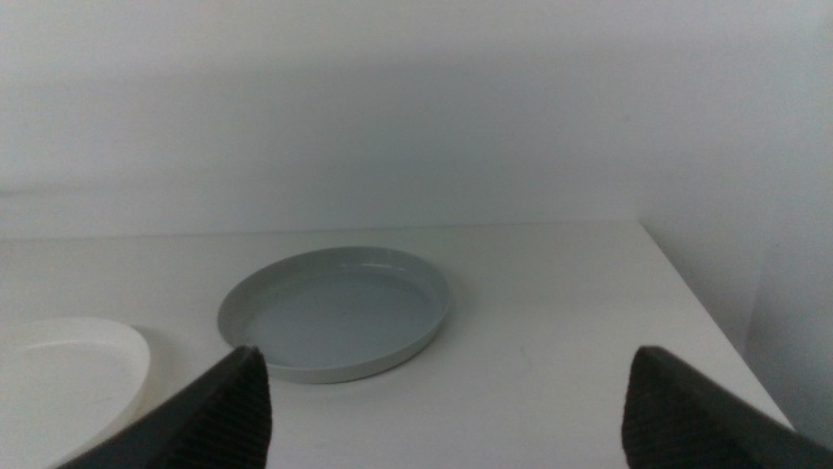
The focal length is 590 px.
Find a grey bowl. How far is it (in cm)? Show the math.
Pixel: (336, 310)
Opposite edges: (222, 337), (450, 292)
Apparent size = √((450 - 222)² + (337 - 292)²) = 232 px
Real size ≈ 18.3 cm
Distance from the camera = focal length × real size / apparent size = 590 × 18.3 / 232 = 46.5 cm
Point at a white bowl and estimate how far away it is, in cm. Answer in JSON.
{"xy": [52, 378], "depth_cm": 42.7}
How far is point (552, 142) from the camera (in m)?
0.62
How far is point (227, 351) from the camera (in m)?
0.46
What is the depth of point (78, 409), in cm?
39.5
